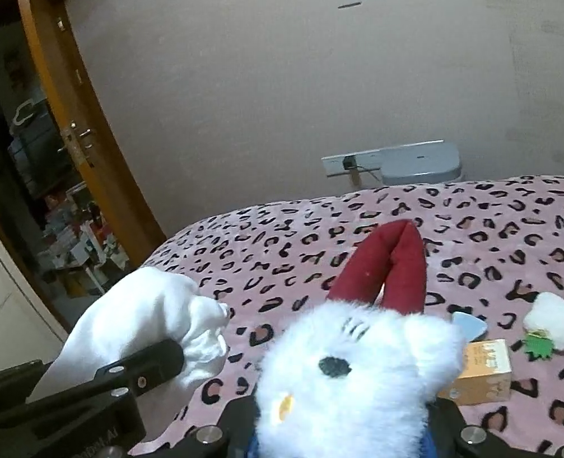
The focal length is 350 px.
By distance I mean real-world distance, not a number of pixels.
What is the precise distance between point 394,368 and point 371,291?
0.034m

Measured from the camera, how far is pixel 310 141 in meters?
1.419

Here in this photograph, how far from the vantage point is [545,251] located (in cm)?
39.5

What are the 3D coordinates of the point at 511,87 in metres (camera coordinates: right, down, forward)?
(0.783, -0.549, 0.963)

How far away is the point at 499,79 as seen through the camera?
97.1 cm

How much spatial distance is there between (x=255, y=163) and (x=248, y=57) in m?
0.493

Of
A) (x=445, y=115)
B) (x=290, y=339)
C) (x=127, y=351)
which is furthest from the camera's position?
(x=445, y=115)

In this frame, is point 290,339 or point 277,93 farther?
point 277,93

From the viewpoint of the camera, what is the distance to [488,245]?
45.8 centimetres

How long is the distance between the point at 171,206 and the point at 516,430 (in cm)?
196.0

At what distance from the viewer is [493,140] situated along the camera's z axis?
109.9 cm

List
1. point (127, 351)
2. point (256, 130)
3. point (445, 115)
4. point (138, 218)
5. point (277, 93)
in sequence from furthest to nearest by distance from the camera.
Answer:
point (138, 218)
point (256, 130)
point (277, 93)
point (445, 115)
point (127, 351)

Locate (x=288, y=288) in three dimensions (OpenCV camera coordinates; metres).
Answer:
(0.009, 0.093, 0.537)

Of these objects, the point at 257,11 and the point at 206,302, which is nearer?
the point at 206,302

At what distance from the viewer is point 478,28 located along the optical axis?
90.8 centimetres

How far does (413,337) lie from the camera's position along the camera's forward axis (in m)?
0.083

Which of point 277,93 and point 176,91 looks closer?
point 277,93

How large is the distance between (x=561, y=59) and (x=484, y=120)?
40.9 centimetres

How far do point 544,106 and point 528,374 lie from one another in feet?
3.748

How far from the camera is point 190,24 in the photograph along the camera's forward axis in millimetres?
1303

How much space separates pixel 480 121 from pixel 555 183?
0.661 metres

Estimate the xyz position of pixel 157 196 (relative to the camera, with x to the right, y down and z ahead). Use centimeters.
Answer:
(-74.2, -20.5, 195.4)

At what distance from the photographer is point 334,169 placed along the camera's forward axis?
143.4 cm
